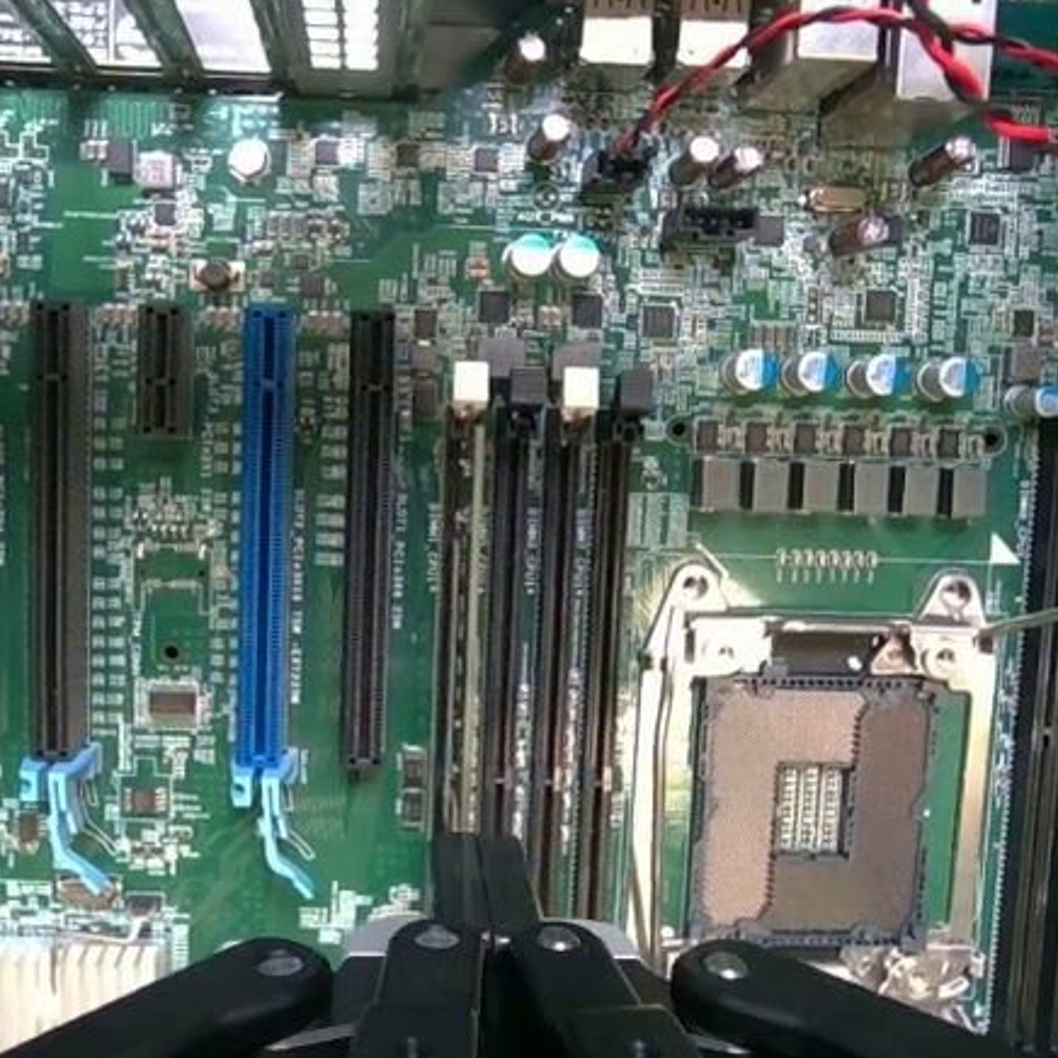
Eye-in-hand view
For a two-finger grasp, how wide is the empty processor socket? No need to be exact. Answer: roughly 5 cm
